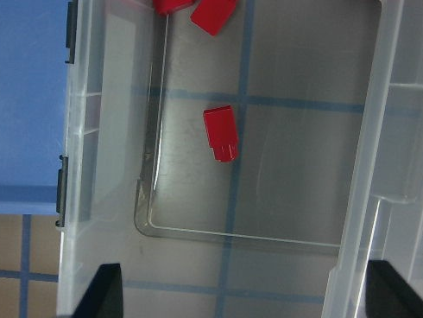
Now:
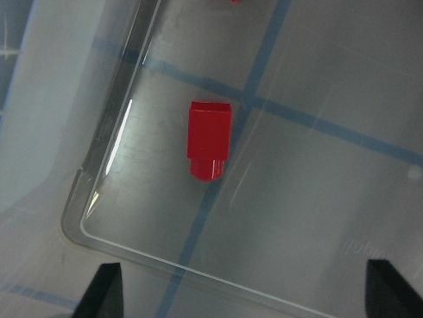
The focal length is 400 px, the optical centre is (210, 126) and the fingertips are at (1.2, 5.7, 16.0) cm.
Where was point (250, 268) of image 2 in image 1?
[279, 223]
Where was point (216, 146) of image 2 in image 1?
[228, 134]
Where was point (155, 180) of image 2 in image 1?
[193, 173]
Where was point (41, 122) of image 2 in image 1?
[114, 138]
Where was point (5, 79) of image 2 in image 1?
[98, 109]
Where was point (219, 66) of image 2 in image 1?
[216, 82]
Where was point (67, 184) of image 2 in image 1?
[133, 190]
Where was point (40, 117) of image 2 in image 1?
[114, 134]
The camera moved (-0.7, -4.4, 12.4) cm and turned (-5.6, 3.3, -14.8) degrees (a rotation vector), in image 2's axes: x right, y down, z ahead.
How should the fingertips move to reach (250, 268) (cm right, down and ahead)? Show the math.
In image 1: (279, 223)
Lens distortion: small
With the camera's turn undone = (279, 223) rotated by (5.6, -3.3, 14.8) degrees = (233, 193)
Disparity in y = 193 - 268 = -75 px
Pixels from centre = 193 - 126 = 67 px
Depth = (focal length · move down - pixels from centre · move ahead) / disparity = (400 · (-4.4) - 67 · 12.4) / (-75) = (-1760 - 830.8) / (-75) = -2590.8 / (-75) = 34.5 cm
Right of the camera = (x - centre x) · depth / focal length = (250 - 210) · 34.5 / 400 = 3.5 cm
Down from the camera = (y - centre y) · depth / focal length = (268 - 126) · 34.5 / 400 = 12.2 cm
From the fingertips = (right, down, depth) - fingertips = (3.5, 12.2, 34.5) - (1.2, 5.7, 16.0) = (2.3, 6.5, 18.5) cm
Is that point where the fingertips would close? no
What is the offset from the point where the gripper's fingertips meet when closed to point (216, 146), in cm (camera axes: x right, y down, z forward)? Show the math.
In image 1: (228, 134)
Lens distortion: small
With the camera's turn undone = (228, 134) rotated by (5.6, -3.3, 14.8) degrees = (208, 97)
Disparity in y = 97 - 146 = -49 px
Pixels from centre = 97 - 126 = -29 px
Depth = (focal length · move down - pixels from centre · move ahead) / disparity = (400 · (-4.4) - (-29) · 12.4) / (-49) = (-1760 - (-359.6)) / (-49) = -1400.4 / (-49) = 28.6 cm
Right of the camera = (x - centre x) · depth / focal length = (216 - 210) · 28.6 / 400 = 0.4 cm
Down from the camera = (y - centre y) · depth / focal length = (146 - 126) · 28.6 / 400 = 1.4 cm
From the fingertips = (right, down, depth) - fingertips = (0.4, 1.4, 28.6) - (1.2, 5.7, 16.0) = (-0.8, -4.3, 12.6) cm
Is that point where the fingertips would close? no
